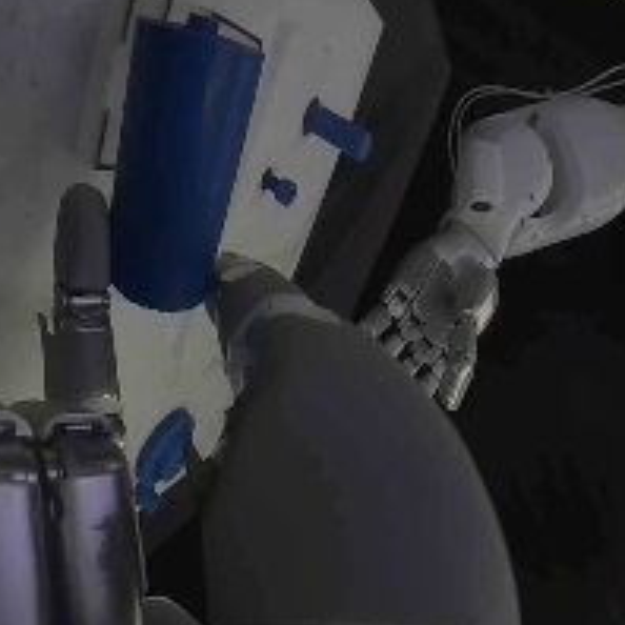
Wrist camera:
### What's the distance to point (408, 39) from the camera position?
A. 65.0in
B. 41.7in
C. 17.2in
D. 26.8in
C. 17.2in

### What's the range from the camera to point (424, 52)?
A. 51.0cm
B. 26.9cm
A. 51.0cm

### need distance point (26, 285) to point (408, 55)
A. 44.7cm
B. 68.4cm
A. 44.7cm

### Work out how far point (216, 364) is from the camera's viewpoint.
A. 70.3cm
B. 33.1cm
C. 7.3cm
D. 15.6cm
B. 33.1cm

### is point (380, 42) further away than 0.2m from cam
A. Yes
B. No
A. Yes

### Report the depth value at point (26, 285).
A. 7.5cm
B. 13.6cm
B. 13.6cm

